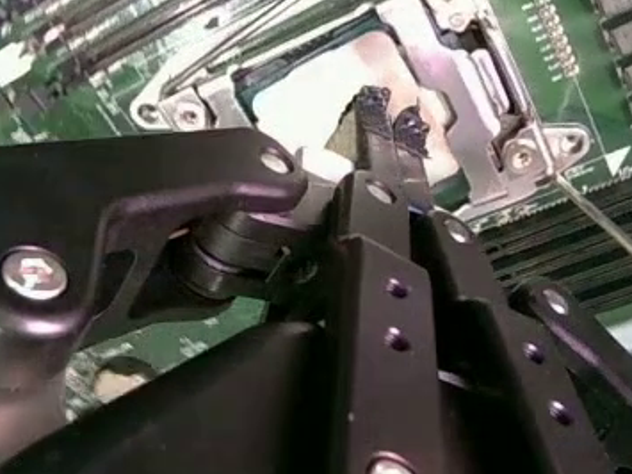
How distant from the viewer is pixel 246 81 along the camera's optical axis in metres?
0.172

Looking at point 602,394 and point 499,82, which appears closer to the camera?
point 602,394

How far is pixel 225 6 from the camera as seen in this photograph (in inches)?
6.47

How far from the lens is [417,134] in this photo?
0.506 ft

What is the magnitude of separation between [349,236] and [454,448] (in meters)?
0.034

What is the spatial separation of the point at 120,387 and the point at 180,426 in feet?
0.590

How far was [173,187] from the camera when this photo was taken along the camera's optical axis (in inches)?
3.71

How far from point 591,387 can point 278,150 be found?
0.061m

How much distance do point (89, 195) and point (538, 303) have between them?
7.3 cm

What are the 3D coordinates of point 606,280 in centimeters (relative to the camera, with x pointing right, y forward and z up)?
(8.1, 19.7, -1.2)

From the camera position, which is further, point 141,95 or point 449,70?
point 141,95

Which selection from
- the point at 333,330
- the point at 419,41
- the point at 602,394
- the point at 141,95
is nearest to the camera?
the point at 333,330

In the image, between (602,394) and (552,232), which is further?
(552,232)

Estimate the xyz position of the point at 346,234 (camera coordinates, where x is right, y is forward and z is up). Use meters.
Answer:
(0.004, 0.103, 0.000)

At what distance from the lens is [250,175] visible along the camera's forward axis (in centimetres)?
10.6

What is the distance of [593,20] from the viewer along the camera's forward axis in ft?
0.522

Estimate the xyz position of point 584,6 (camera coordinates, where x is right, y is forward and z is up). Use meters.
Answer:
(0.061, 0.158, 0.053)

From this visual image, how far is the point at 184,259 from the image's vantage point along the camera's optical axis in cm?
10.9

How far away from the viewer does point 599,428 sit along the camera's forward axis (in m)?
0.105

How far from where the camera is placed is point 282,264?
0.373 ft

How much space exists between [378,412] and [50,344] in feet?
0.106

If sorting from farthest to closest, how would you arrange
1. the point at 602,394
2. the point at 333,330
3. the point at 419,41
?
the point at 419,41 → the point at 602,394 → the point at 333,330

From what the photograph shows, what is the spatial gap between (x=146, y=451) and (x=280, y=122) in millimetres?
120
